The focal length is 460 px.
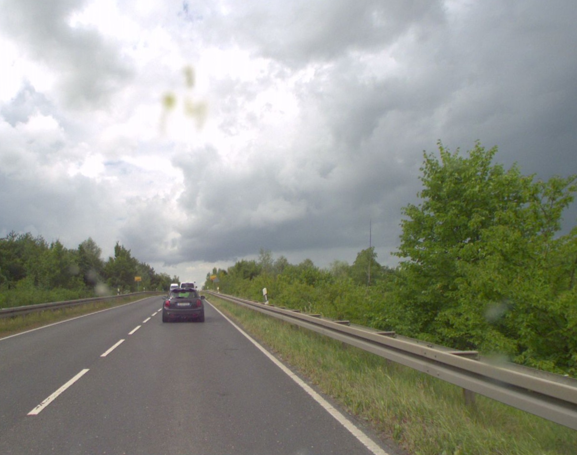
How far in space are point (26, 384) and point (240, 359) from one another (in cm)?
421

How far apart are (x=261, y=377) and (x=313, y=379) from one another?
831 millimetres

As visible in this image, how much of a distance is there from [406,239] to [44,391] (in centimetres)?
862

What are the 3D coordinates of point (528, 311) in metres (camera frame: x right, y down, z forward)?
(3.31, 1.25, 7.60)

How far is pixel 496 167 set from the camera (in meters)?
11.1

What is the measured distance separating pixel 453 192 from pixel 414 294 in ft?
7.21

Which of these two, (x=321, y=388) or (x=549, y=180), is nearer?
(x=321, y=388)

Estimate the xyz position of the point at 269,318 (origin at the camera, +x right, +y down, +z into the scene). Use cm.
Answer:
(-77, 325, 1669)

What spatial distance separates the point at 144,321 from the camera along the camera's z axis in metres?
18.2

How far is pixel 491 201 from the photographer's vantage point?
10.6 metres

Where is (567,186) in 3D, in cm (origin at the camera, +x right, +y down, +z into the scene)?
(383, -51, 791)

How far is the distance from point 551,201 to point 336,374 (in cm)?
381

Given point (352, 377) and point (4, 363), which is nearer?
point (352, 377)

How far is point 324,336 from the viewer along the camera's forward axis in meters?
10.5

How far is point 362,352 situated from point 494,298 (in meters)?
2.22

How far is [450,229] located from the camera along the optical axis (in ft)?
37.2

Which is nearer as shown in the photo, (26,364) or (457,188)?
(26,364)

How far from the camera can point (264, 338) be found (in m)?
12.1

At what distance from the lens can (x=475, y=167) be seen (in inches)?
431

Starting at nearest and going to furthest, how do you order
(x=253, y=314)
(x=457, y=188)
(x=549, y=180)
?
(x=549, y=180) < (x=457, y=188) < (x=253, y=314)

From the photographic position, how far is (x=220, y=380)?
6977 millimetres

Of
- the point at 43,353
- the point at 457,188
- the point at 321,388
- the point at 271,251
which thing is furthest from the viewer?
the point at 271,251

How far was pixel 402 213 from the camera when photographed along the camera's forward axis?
1182cm
